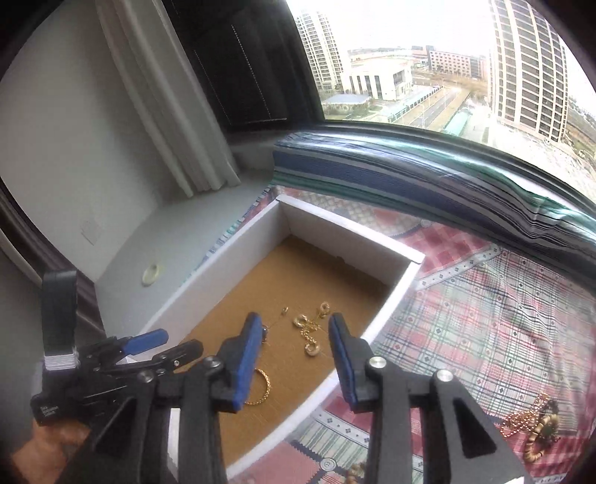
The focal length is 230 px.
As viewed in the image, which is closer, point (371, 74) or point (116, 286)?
point (371, 74)

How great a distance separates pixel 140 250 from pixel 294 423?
2.643 ft

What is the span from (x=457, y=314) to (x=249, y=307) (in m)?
0.384

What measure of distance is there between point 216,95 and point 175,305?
2.791ft

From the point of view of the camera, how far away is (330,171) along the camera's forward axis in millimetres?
548

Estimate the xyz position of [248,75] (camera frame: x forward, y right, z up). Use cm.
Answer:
(58.6, -15.4, 61.8)

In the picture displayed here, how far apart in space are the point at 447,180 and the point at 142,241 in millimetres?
985

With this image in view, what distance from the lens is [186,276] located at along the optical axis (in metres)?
0.558

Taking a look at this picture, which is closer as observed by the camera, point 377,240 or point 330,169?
point 377,240

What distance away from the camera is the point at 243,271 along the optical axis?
474 mm

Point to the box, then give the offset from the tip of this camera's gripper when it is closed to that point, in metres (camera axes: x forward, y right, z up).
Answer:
(223, 253), offset (0.286, -0.133, 0.044)

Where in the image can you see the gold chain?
[308, 331]

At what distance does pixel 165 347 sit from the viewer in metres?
0.397

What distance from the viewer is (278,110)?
0.666 m

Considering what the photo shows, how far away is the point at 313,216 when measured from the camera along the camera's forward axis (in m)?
0.404

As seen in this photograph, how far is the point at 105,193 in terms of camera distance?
2.208ft

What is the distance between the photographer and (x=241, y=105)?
728 mm

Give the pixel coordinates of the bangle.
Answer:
[262,387]

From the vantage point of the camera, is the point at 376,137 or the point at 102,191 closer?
the point at 376,137

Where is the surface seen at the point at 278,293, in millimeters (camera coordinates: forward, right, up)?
(435, -30, -69)
